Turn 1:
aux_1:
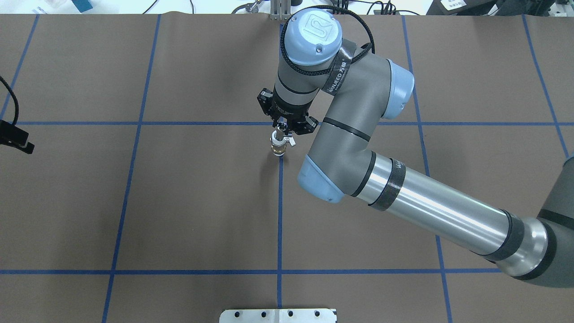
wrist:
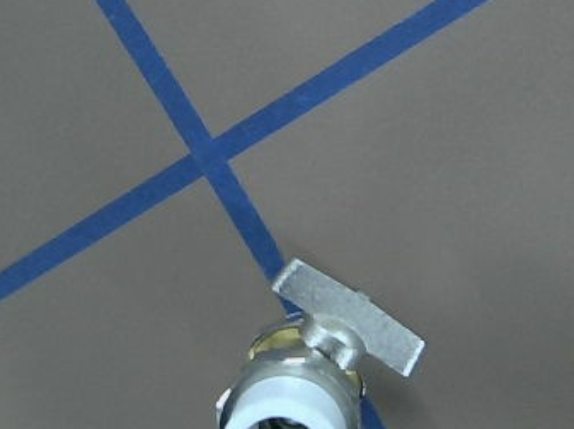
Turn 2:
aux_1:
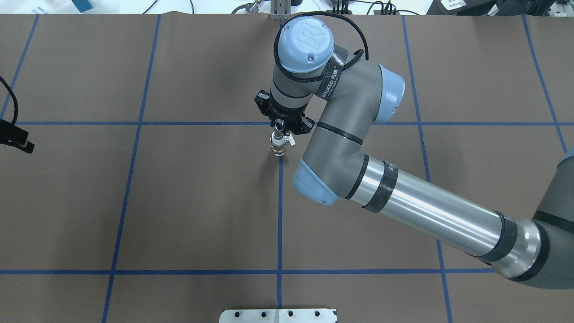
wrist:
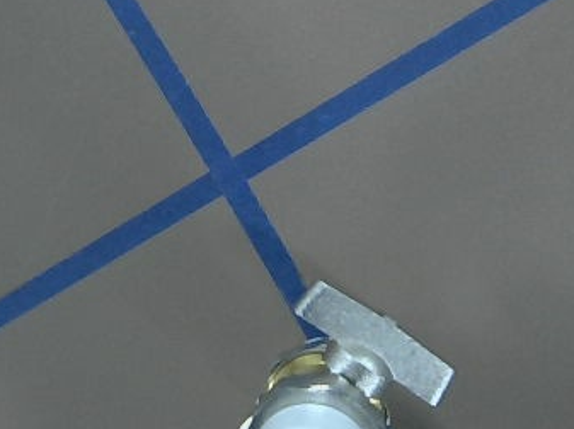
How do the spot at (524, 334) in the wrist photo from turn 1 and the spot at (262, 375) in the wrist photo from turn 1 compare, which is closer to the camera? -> Closer: the spot at (262, 375) in the wrist photo from turn 1
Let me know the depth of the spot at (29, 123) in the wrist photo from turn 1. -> 11.8 inches or so.
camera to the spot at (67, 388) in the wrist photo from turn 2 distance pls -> The camera is 11.9 inches from the spot at (67, 388) in the wrist photo from turn 2.
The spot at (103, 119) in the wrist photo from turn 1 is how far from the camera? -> About 11.7 inches.
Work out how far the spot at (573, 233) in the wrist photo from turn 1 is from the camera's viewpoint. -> The camera is 11.3 inches from the spot at (573, 233) in the wrist photo from turn 1.
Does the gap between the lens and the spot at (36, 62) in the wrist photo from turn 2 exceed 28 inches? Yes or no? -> no
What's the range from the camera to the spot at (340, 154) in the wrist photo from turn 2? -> Around 11.2 inches.
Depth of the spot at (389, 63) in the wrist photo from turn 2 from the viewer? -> It's roughly 11.0 inches from the lens.
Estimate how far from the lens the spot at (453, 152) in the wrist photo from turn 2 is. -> Roughly 11.0 inches from the viewpoint.
